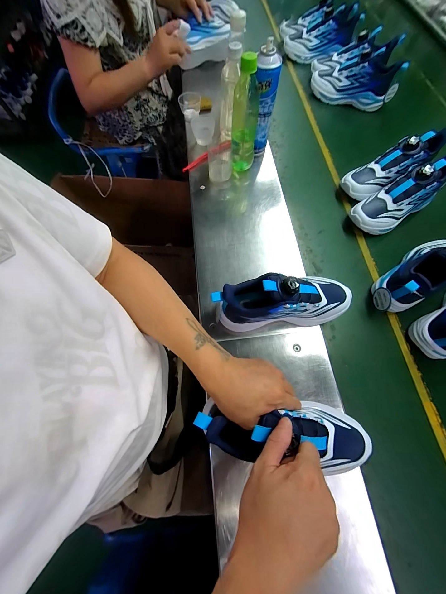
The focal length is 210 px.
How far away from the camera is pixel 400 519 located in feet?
1.132

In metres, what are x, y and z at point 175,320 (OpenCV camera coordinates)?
(-0.066, 0.033, 0.300)

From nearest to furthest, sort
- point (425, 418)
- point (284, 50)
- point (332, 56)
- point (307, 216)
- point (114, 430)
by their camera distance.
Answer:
point (114, 430)
point (425, 418)
point (307, 216)
point (332, 56)
point (284, 50)

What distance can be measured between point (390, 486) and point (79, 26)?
3.940 ft

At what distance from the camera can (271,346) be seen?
40.8 centimetres

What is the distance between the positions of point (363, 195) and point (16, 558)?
0.782 m

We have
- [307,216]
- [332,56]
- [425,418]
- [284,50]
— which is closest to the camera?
[425,418]

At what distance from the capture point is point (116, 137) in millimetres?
846

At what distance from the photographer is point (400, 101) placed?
2.352 feet

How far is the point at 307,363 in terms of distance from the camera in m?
0.399

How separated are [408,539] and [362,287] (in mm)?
430

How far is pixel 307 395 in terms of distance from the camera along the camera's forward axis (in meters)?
0.377

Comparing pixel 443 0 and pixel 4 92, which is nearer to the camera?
pixel 443 0

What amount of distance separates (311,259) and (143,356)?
0.422 m

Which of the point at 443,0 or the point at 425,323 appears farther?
the point at 443,0

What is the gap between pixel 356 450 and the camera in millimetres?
305

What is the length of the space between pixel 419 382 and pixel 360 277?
231 mm

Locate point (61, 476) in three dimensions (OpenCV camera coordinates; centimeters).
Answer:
(-14.5, 16.1, 19.2)

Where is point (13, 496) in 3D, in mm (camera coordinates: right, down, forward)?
(-145, 139, 148)

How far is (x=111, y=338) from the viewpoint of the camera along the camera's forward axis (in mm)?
255

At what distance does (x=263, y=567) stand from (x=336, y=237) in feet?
1.869

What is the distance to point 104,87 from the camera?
641mm

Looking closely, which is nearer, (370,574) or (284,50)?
(370,574)
